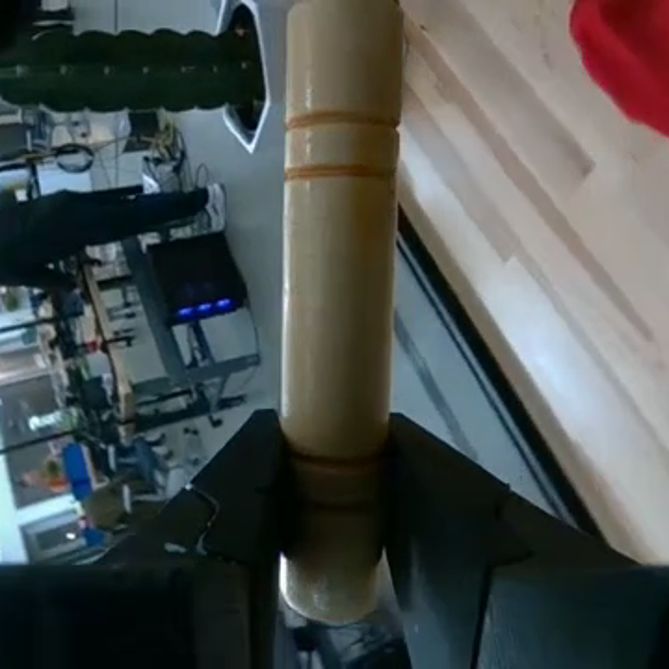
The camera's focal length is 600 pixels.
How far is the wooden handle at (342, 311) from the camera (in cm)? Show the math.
Actual size ≈ 1.6 cm
Edge pixels: (284, 310), (393, 312)
Size in pixels = √((393 − 284)² + (312 − 310)²) = 109 px
Depth = focal length × actual size / size in pixels = 600 × 1.6 / 109 = 8.8 cm
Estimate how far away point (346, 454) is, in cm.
8.5
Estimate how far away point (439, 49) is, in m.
0.510
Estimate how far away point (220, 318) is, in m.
3.891
